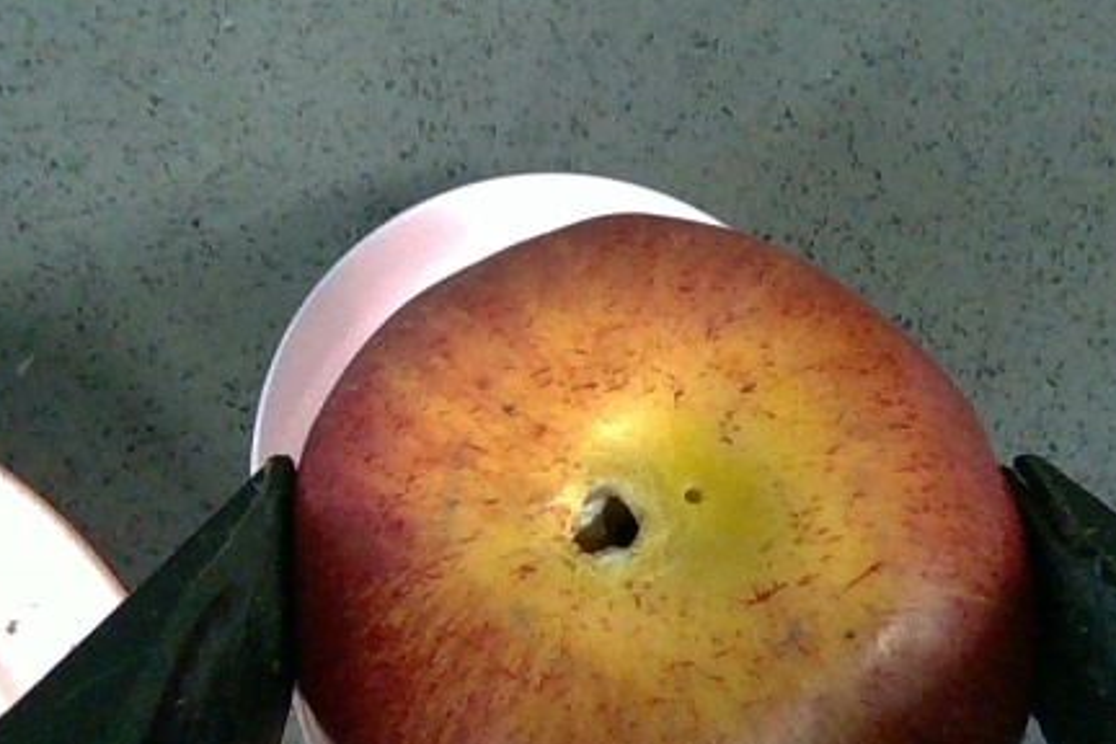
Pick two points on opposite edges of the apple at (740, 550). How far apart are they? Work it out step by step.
Physical size ≈ 6.4 cm
Edges: (298, 550), (1024, 550)
Apparent size = 1024 − 298 = 726 px
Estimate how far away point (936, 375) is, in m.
0.096
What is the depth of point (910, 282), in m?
0.276
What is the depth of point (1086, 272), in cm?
28.7
